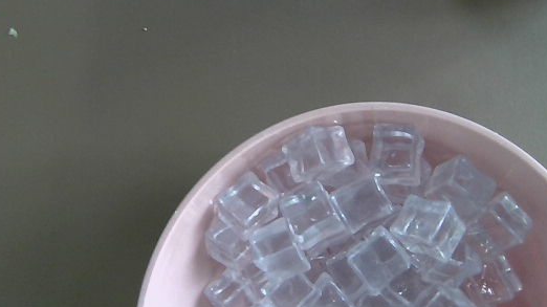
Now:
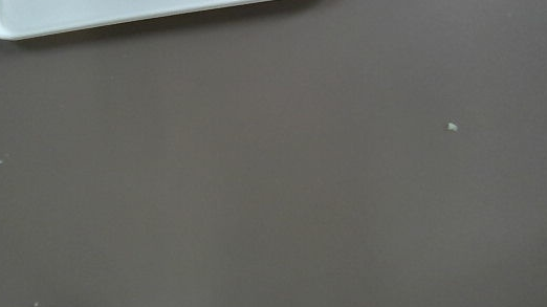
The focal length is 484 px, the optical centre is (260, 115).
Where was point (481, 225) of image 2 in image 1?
[11, 131]
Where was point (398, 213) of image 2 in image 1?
out of view
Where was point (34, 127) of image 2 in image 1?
out of view
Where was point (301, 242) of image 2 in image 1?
out of view
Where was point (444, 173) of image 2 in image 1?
out of view
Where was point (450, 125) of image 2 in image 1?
[11, 30]
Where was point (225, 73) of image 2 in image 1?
out of view
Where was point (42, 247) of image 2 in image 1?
out of view
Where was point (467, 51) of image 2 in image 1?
out of view
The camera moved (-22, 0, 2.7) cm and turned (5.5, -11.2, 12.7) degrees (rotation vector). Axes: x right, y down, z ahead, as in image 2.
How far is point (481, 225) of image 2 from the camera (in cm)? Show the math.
Same point in image 1: (11, 131)
Lens distortion: small
With the camera's turn undone = (11, 131) rotated by (-5.5, 11.2, -12.7) degrees = (132, 216)
Parallax in x = 132 - 481 = -349 px
Pixels from centre = 132 - 260 = -128 px
Depth = (focal length * move right - pixels from centre * move ahead) / parallax = (484 * (-22) - (-128) * 2.7) / (-349) = (-10648 - (-345.6)) / (-349) = -10302.4 / (-349) = 29.5 cm
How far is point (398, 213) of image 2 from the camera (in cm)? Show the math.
Same point in image 1: out of view, so can't triangulate
Depth by eye ~ 30.6 cm
